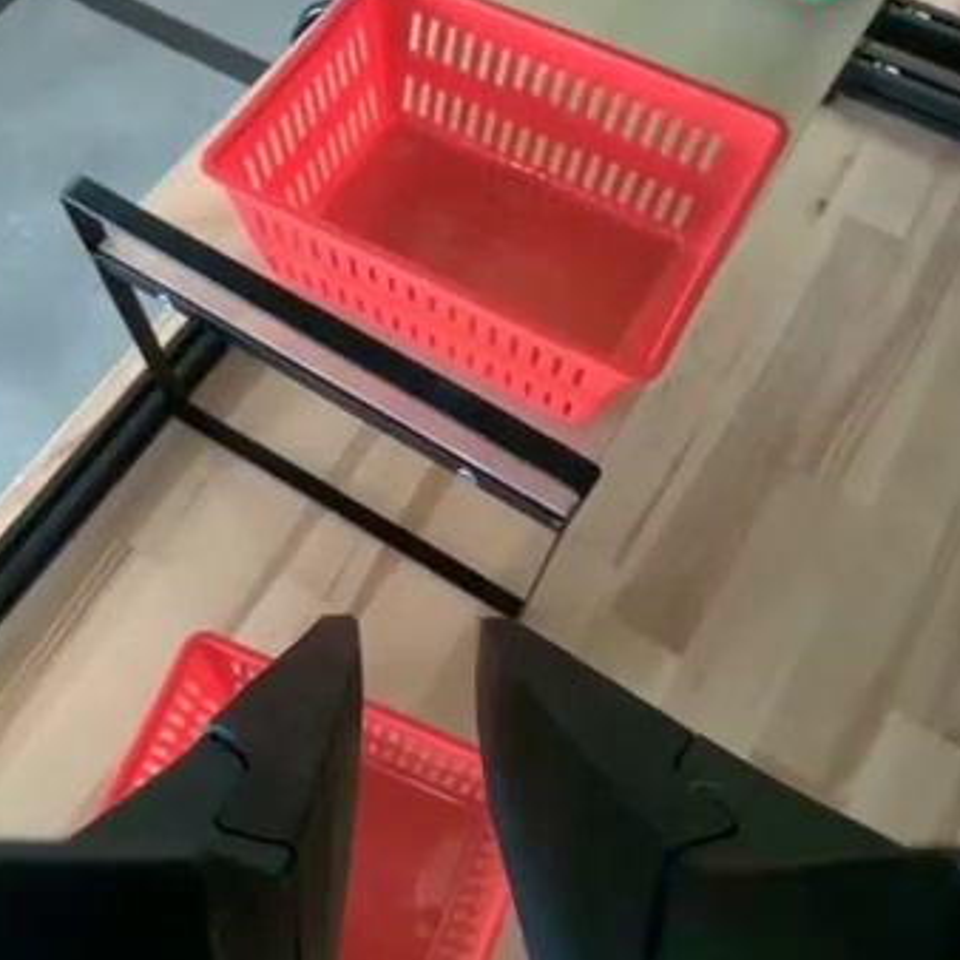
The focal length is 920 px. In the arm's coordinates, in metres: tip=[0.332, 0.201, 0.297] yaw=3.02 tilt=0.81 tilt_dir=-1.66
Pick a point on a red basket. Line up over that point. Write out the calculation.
Red basket: at (430, 887)
Going straight down, the gripper lands at: (401, 872)
Offset right in the image: about 0.012 m
Offset up in the image: about -0.006 m
Image right, in the arm's axes = (cos(yaw), sin(yaw)) = (cos(3.02), sin(3.02)) = (-0.993, 0.121)
Image up, in the arm's axes = (-sin(yaw), cos(yaw)) = (-0.121, -0.993)
Move = offset right * image right + offset up * image up = 0.012 * (-0.993, 0.121) + (-0.006) * (-0.121, -0.993) = (-0.011, 0.007) m
Goal = tip + move = (0.332, 0.201) + (-0.011, 0.007) = (0.321, 0.208) m
Length of the move = sqrt((-0.011)^2 + 0.007^2) = 0.013 m
Lined up to begin with (within 0.02 m)? 0.013 < 0.02, so yes
